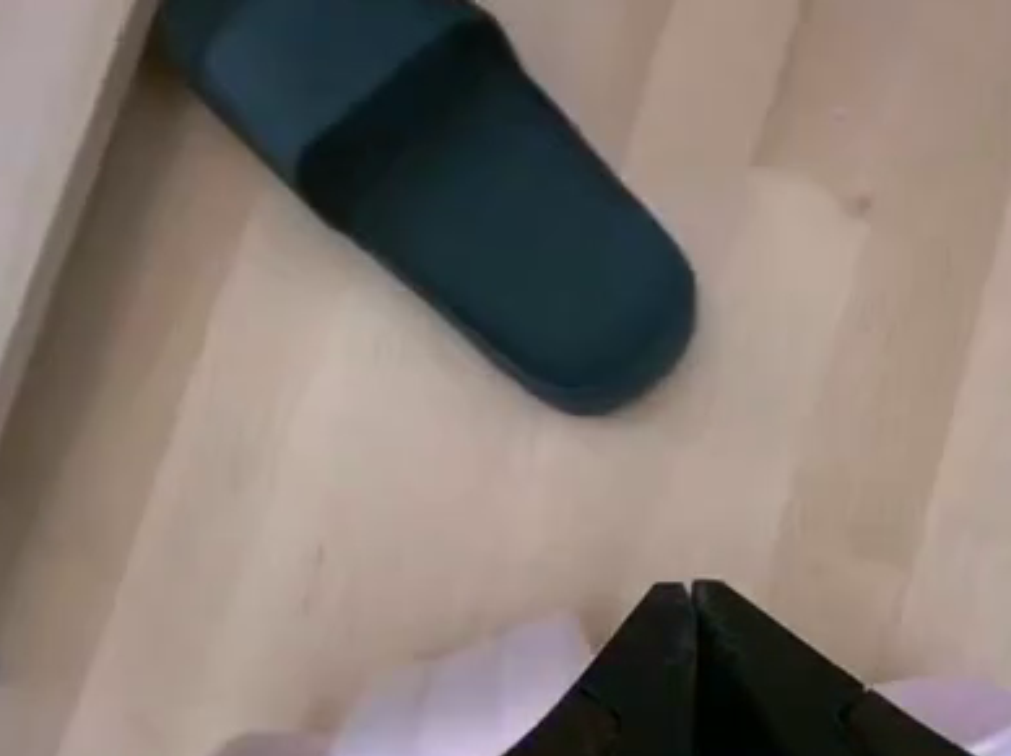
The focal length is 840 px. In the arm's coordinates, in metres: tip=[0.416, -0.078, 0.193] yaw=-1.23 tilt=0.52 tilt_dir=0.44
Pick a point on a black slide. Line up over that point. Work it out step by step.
Black slide: pixel (375, 92)
Where the gripper would land: (649, 619)
Gap right in the image ≈ -0.086 m
Gap up in the image ≈ 0.167 m
Image right, in the arm's axes = (cos(yaw), sin(yaw)) = (cos(-1.23), sin(-1.23)) = (0.334, -0.942)
Image up, in the arm's axes = (-sin(yaw), cos(yaw)) = (0.942, 0.334)
Move = gap right × image right + gap up × image up = -0.086 × (0.334, -0.942) + 0.167 × (0.942, 0.334) = (0.129, 0.137) m
Target = tip + move = (0.416, -0.078) + (0.129, 0.137) = (0.545, 0.059) m
Distance to move = √(0.129² + 0.137²) = 0.188 m
Lined up to begin with (within 0.02 m)? 0.188 ≥ 0.02, so no
